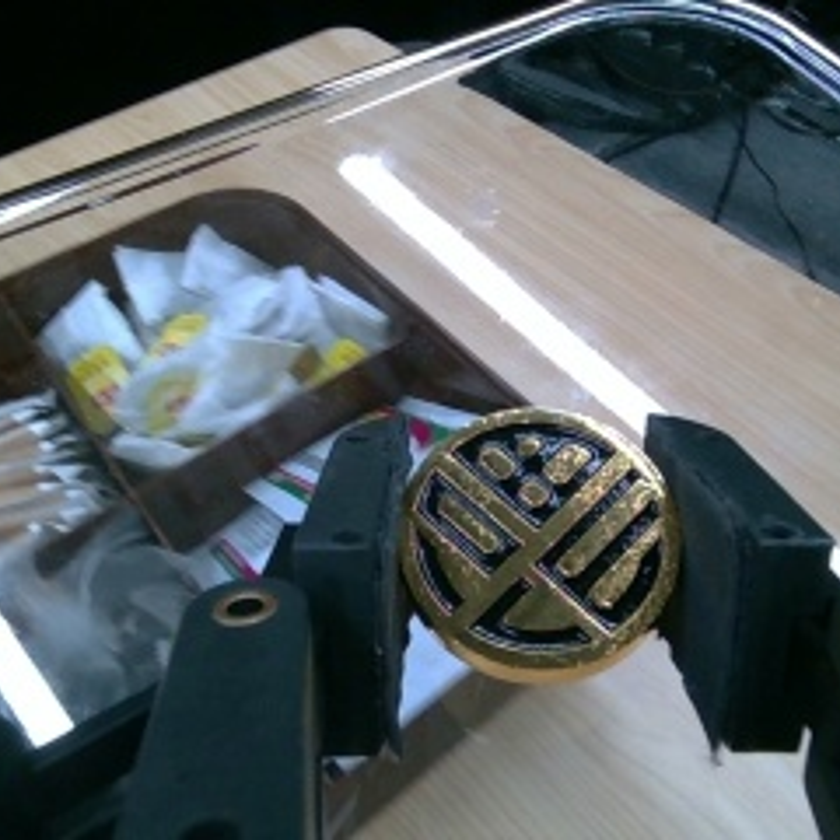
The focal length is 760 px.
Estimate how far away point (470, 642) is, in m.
0.085
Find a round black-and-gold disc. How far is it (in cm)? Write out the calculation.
Location: (540, 526)
Edges: (539, 411), (539, 680)
Span in the image = 680 − 411 = 269 px
Real span ≈ 3.3 cm
Depth = focal length × real span / span in the image = 760 × 3.3 / 269 = 9.3 cm
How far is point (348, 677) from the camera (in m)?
0.075
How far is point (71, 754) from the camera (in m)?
0.061
